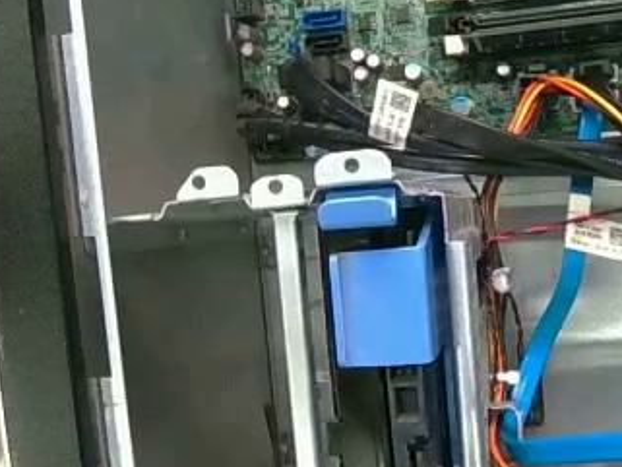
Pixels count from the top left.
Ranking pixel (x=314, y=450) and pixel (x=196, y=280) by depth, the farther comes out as pixel (x=196, y=280).
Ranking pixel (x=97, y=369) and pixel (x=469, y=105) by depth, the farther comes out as pixel (x=469, y=105).
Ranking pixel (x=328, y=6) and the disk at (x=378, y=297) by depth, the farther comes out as pixel (x=328, y=6).
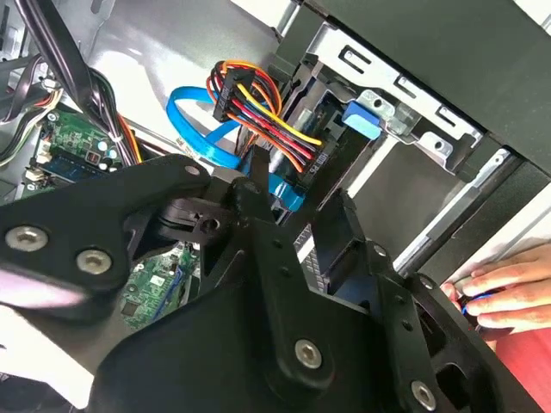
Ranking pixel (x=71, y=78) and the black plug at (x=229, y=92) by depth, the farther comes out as pixel (x=71, y=78).
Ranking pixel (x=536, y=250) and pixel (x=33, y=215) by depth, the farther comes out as pixel (x=536, y=250).
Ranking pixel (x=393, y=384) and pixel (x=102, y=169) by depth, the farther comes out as pixel (x=102, y=169).
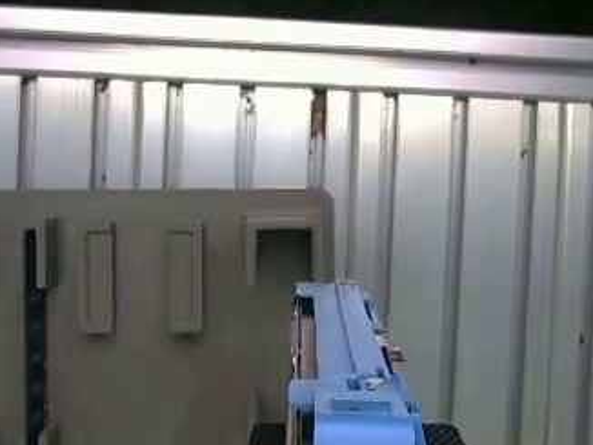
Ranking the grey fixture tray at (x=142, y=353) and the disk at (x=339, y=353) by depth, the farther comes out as the grey fixture tray.
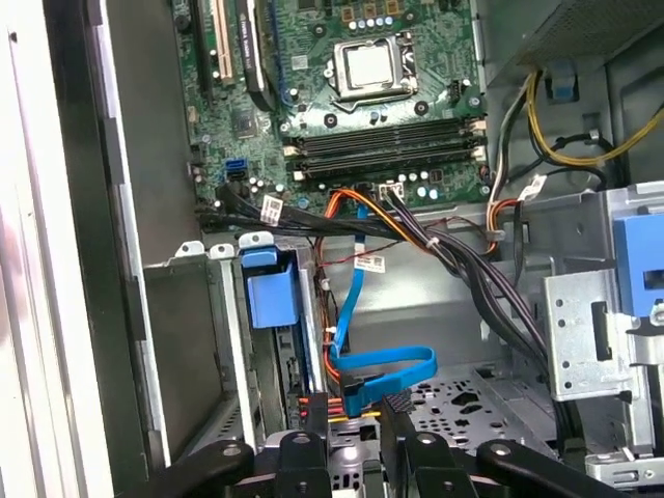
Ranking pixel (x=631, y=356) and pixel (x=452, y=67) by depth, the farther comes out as pixel (x=452, y=67).
